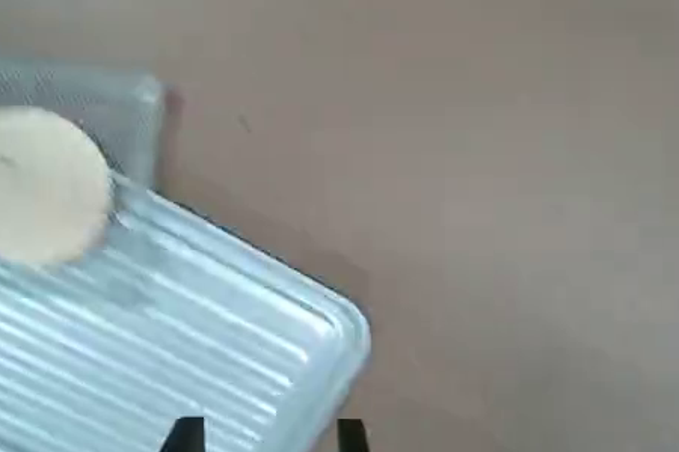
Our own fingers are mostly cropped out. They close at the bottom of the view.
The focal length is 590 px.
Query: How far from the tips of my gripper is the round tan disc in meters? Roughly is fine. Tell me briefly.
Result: 0.23 metres from the fingertips.
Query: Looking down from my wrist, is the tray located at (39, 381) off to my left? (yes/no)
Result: Yes.
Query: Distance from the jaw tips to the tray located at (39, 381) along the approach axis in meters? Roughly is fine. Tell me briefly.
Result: Roughly 0.18 metres.
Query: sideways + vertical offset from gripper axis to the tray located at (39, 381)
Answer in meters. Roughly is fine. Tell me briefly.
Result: It's 0.15 metres left and 0.05 metres down.
